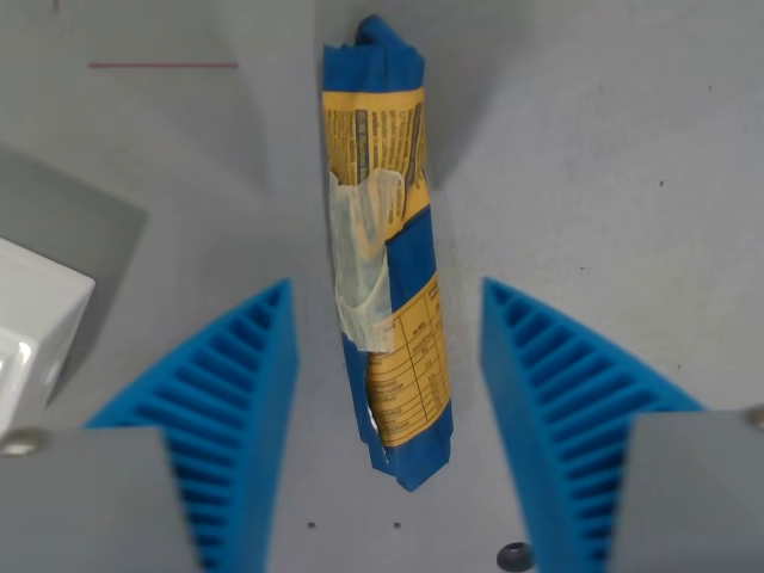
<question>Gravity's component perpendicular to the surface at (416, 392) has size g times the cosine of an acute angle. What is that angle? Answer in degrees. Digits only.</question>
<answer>41</answer>
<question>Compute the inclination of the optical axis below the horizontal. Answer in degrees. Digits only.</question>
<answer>64</answer>
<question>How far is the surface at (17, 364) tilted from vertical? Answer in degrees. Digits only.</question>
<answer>68</answer>
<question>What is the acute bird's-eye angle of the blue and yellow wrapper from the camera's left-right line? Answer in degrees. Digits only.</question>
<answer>83</answer>
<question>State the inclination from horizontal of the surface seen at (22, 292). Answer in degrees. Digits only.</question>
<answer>90</answer>
